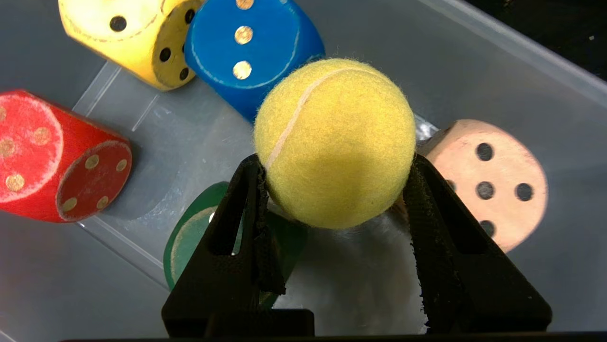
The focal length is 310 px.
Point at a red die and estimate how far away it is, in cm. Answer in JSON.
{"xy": [47, 156], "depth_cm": 12.8}
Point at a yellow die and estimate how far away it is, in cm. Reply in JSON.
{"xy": [124, 37], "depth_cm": 13.1}
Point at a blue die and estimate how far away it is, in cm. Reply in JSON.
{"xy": [251, 47], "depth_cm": 13.5}
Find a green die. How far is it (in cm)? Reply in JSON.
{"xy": [189, 233], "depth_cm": 13.3}
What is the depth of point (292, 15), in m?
0.134
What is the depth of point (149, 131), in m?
0.181
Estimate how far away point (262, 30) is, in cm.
13.5
